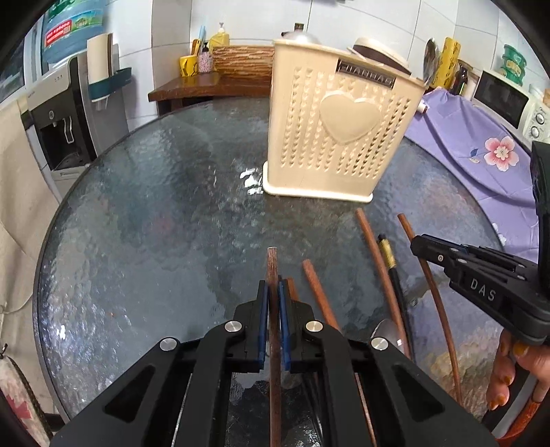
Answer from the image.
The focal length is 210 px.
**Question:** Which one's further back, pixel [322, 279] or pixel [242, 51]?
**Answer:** pixel [242, 51]

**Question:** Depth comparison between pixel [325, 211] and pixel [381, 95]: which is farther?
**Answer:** pixel [325, 211]

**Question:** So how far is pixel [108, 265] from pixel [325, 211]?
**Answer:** about 226 millimetres

